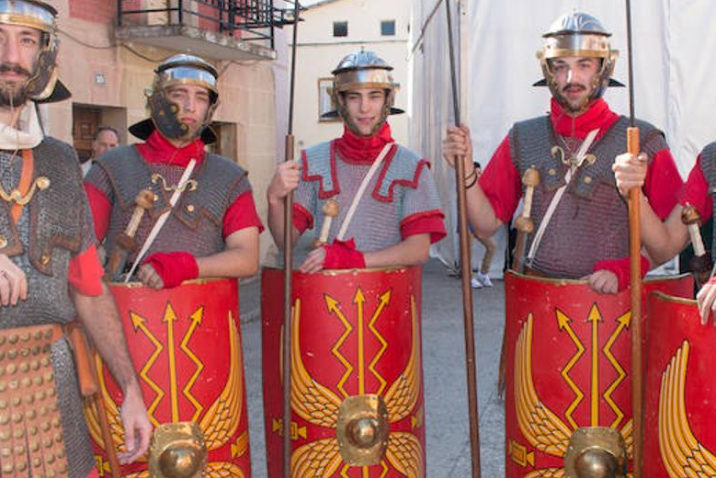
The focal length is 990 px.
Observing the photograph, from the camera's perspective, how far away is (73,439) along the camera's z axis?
7.41 feet

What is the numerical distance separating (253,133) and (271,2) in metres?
1.62

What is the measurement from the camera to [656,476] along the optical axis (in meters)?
2.50

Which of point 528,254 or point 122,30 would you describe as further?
point 122,30

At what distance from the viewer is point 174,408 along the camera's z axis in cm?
290

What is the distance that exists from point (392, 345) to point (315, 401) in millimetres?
311

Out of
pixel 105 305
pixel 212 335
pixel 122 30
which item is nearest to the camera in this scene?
pixel 105 305

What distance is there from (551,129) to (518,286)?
56 cm

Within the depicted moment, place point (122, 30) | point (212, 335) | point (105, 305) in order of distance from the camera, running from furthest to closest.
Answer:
point (122, 30) > point (212, 335) > point (105, 305)

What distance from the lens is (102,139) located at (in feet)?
22.3

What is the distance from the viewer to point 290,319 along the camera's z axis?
125 inches

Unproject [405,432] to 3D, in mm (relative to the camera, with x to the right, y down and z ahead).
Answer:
(161, 654, 3319)

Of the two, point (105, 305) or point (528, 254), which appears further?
point (528, 254)

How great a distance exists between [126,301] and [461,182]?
1.05 m

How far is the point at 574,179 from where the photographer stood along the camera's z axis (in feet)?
9.91

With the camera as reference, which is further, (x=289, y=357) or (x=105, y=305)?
(x=289, y=357)

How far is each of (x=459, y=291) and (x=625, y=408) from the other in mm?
6868

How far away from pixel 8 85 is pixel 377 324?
55.9 inches

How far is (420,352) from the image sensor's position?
335 centimetres

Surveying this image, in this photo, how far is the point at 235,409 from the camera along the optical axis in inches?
121

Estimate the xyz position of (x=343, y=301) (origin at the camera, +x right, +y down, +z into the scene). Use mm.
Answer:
(-45, 200, 3153)

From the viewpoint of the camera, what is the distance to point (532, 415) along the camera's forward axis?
9.43 ft

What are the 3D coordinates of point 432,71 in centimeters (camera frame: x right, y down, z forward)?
(87, -194, 1158)
